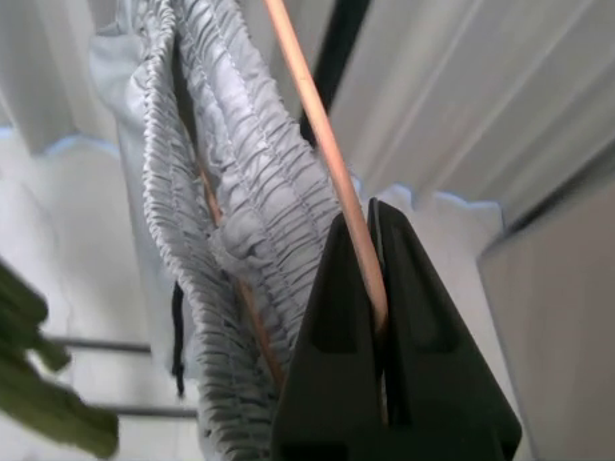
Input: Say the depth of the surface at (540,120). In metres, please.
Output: Close to 1.190 m.
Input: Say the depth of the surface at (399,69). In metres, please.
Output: Close to 1.049 m.
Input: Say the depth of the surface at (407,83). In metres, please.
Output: Close to 1.078 m.
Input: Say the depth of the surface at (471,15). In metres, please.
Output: Close to 0.881 m.
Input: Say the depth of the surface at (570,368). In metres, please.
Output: Close to 1.130 m.
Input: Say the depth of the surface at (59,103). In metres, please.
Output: Close to 1.150 m.
